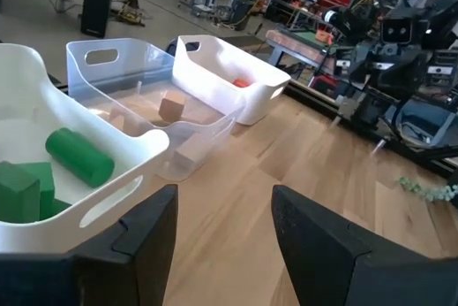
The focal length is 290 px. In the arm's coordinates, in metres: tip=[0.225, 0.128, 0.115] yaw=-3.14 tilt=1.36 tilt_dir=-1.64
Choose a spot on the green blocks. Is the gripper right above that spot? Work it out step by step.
Green blocks: at (17, 172)
Going straight down, the gripper lands: below the image
Error right in the image ≈ -0.104 m
Error up in the image ≈ 0.046 m
Image right, in the arm's axes = (cos(yaw), sin(yaw)) = (cos(-3.14), sin(-3.14)) = (-1.000, -0.002)
Image up, in the arm's axes = (-sin(yaw), cos(yaw)) = (0.002, -1.000)
Move = error right · image right + error up · image up = -0.104 · (-1.000, -0.002) + 0.046 · (0.002, -1.000) = (0.104, -0.046) m
New position = tip + move = (0.225, 0.128) + (0.104, -0.046) = (0.329, 0.082) m
Length of the move = √(0.104² + (-0.046)²) = 0.114 m
Lined up (within 0.02 m)? 0.114 ≥ 0.02, so no
